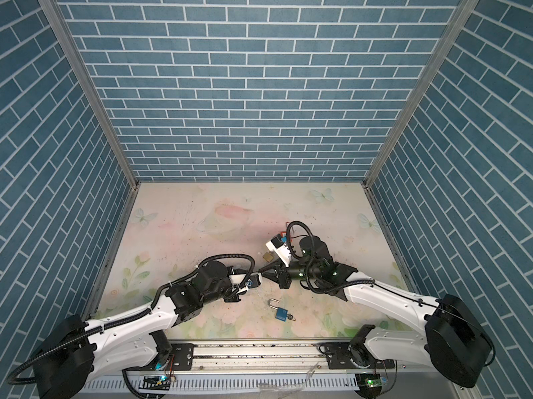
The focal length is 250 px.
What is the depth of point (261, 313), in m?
0.839
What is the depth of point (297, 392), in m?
0.697
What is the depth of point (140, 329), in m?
0.500
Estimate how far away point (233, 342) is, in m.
0.777
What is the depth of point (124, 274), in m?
0.933
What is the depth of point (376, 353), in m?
0.625
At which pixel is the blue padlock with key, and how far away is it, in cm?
(282, 314), 82.9 cm
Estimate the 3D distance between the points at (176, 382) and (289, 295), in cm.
43.5
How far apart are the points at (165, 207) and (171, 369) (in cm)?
64.6
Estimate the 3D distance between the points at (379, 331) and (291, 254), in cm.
29.2
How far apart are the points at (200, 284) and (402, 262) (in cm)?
87.3
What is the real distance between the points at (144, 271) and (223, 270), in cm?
45.4
